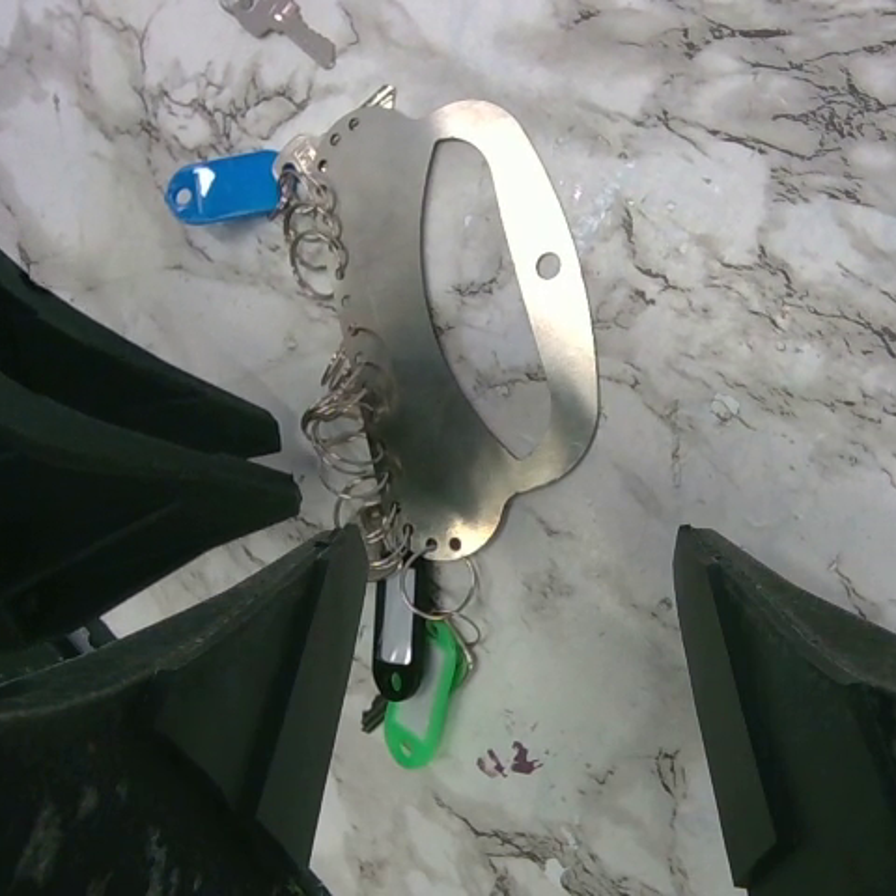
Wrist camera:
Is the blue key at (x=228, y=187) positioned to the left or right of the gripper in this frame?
left

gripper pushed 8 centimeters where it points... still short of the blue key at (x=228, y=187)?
yes

